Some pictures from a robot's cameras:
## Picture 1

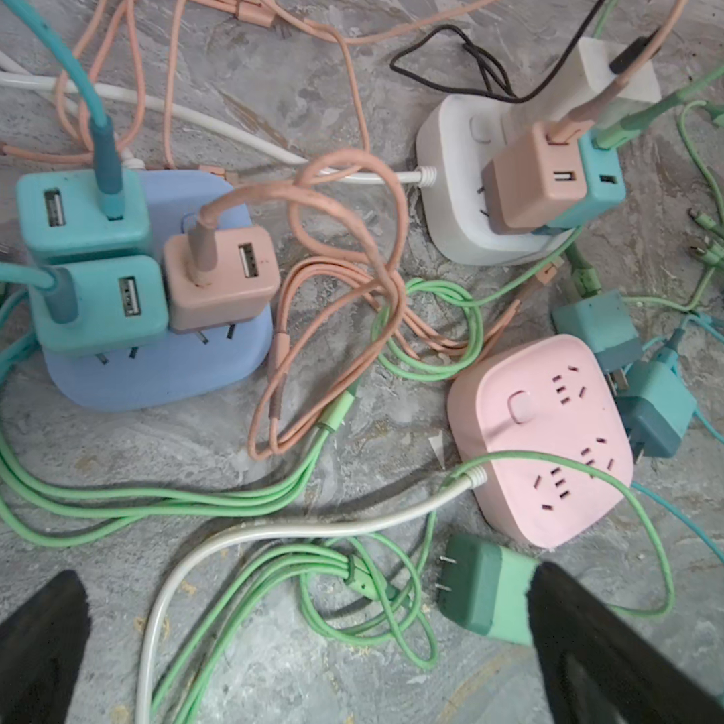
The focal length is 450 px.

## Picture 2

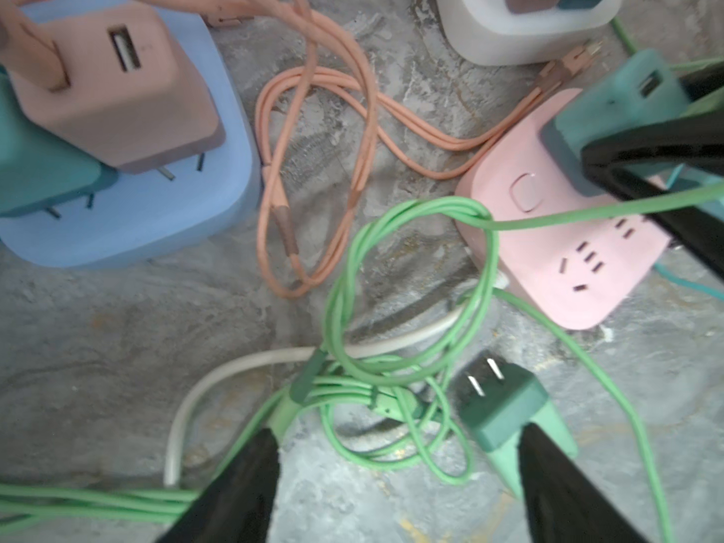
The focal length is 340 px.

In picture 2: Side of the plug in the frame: right.
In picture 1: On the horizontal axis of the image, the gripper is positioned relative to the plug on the right.
